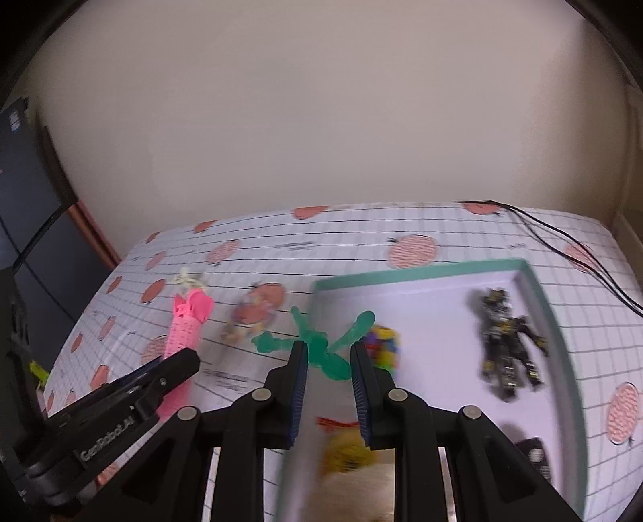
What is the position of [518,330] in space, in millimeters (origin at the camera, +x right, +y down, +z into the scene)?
(155, 38, 152)

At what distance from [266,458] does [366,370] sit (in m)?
0.15

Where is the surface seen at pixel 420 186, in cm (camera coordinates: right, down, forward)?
(16.4, -16.8, 38.2)

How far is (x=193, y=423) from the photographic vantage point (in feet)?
0.20

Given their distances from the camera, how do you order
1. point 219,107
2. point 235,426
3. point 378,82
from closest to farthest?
point 235,426
point 378,82
point 219,107

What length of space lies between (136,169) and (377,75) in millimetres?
787

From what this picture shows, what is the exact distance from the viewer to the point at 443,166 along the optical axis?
13.49 inches

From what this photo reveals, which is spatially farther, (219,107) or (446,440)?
(219,107)

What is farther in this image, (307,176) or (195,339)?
(307,176)

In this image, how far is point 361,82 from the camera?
28.8 centimetres

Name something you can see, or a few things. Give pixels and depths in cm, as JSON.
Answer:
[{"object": "green plastic clip", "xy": [322, 345], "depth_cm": 13.4}, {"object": "teal-rimmed white tray", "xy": [538, 288], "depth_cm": 17.2}]

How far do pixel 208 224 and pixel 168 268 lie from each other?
0.15 metres

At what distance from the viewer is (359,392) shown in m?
0.09

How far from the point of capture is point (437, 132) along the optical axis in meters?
0.31

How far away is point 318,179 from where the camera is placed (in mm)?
435

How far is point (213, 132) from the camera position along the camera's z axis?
42.5 cm

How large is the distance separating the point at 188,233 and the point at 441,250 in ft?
1.86

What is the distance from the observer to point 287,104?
34.7 cm
